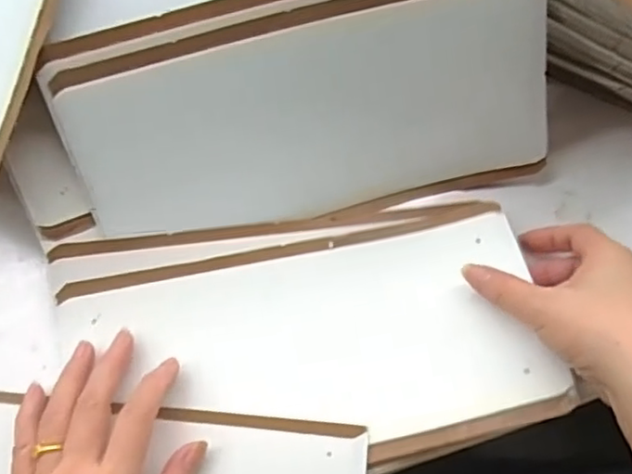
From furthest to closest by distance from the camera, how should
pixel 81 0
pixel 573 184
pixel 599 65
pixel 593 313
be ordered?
pixel 573 184, pixel 599 65, pixel 81 0, pixel 593 313

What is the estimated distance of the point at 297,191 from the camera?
1.352 ft

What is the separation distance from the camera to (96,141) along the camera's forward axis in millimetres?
372

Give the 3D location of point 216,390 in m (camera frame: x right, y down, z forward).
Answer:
(-0.059, 0.090, 0.369)

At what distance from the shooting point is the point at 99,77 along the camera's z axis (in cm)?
36.1

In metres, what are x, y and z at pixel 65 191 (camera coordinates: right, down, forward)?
(-0.154, -0.028, 0.379)

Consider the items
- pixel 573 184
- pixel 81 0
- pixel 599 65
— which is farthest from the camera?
pixel 573 184

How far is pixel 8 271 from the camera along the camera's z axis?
401 millimetres

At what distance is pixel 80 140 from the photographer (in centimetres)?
36.9

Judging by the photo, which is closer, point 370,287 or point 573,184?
point 370,287

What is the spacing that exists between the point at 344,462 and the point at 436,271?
0.128m

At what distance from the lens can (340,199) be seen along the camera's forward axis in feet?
1.377

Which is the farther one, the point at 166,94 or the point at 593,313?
the point at 166,94

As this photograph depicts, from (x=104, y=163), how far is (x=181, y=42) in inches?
3.44

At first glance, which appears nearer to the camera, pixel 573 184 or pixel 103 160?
pixel 103 160

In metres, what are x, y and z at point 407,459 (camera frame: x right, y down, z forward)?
(0.054, 0.130, 0.366)

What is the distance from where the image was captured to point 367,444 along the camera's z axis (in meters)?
0.365

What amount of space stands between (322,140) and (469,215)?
0.358 feet

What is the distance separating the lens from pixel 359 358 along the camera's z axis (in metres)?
0.374

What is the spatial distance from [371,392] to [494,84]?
0.661ft

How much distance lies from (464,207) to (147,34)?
8.99 inches

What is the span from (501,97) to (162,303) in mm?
247

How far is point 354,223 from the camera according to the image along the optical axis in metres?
0.419
